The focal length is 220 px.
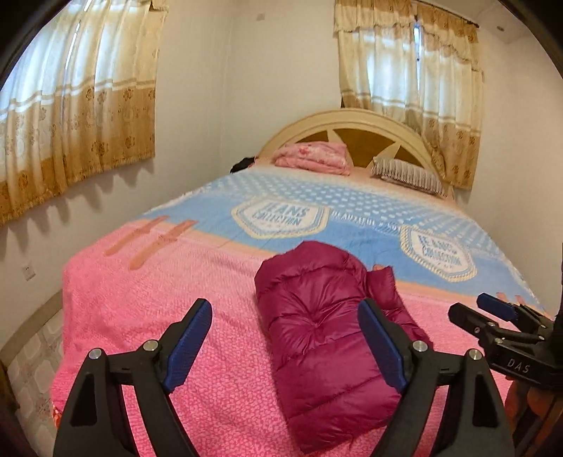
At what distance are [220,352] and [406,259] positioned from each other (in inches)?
21.31

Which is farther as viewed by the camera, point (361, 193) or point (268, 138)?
point (268, 138)

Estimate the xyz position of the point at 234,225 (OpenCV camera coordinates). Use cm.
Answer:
(-14.9, -5.0, 64.9)

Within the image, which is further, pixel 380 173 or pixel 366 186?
pixel 380 173

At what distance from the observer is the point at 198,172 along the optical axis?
198.7cm

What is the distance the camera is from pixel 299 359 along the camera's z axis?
0.737ft

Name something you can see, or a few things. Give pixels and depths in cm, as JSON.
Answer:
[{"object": "magenta puffer jacket", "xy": [327, 338], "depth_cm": 24.0}, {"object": "bed", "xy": [116, 309], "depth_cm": 30.9}]

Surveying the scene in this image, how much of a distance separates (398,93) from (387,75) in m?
0.197

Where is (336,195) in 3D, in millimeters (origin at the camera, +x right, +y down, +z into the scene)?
(252, -226, 1003)

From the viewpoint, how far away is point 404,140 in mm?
1538

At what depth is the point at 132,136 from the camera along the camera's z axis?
1.073 metres

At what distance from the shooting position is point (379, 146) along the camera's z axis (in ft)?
5.401

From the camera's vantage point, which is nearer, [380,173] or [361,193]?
[361,193]

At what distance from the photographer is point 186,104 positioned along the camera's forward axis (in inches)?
58.84

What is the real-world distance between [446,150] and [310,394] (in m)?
2.113

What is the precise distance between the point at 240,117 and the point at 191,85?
0.658 metres

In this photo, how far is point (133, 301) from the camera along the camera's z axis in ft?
1.099

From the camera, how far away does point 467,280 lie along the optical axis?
48.1 cm
